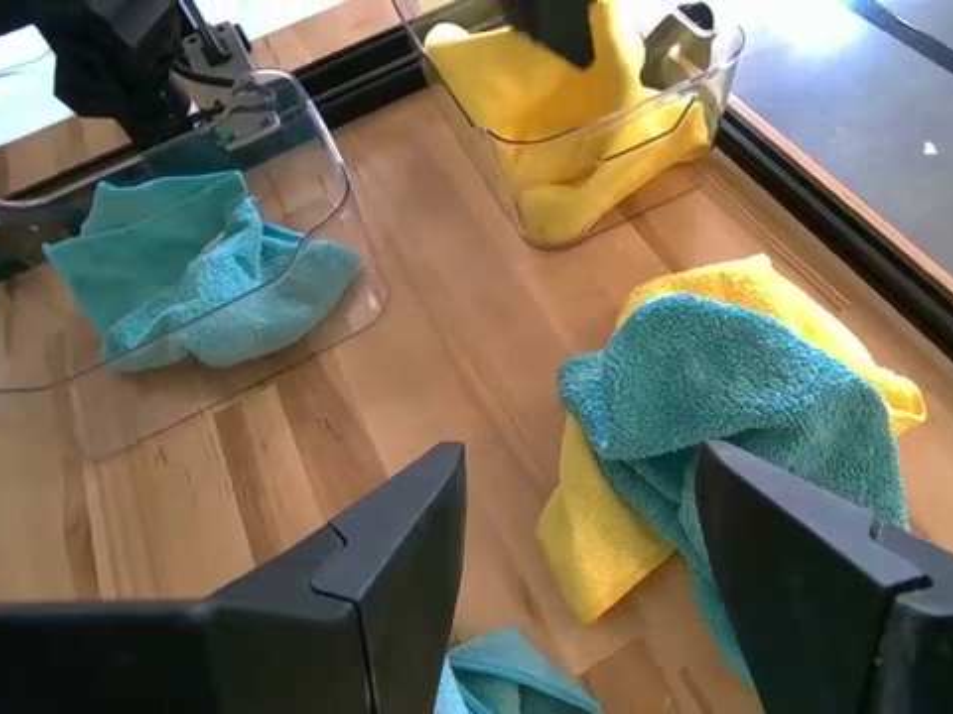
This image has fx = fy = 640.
- To center the gripper's aim on the bright yellow microfiber towel @ (604, 546), which vertical direction in the camera picture? Tell me briefly.
- In the picture, down.
- How far left/right must the TCP travel to sit in line with the teal towel @ (197, 280)? Tell me briefly.
- About 226 mm left.
- To grab the bright yellow microfiber towel @ (604, 546), do I steer left or right? Tell me briefly.
- Looks like right.
- Ignoring left-right and up-down, how far ahead of the fingers along the tool axis is the bright yellow microfiber towel @ (604, 546)? Tell me briefly.
- Still 173 mm.
